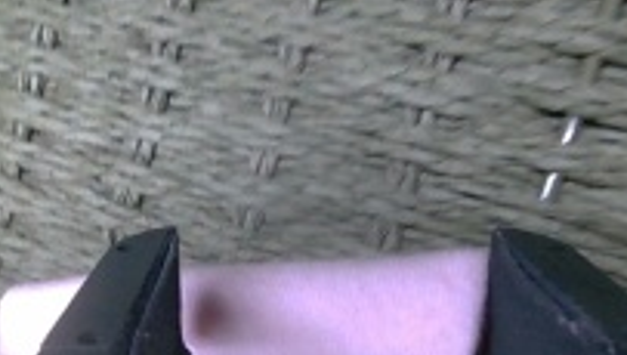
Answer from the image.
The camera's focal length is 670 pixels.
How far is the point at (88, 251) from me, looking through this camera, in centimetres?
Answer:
Looks like 13.3 centimetres.
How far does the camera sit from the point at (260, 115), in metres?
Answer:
I'd estimate 0.128 metres.
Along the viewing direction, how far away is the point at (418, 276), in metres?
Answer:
0.089 metres, roughly.
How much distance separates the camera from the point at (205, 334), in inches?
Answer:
Roughly 3.6 inches.
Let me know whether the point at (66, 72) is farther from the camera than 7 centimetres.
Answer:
yes
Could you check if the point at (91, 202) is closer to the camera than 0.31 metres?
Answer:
yes
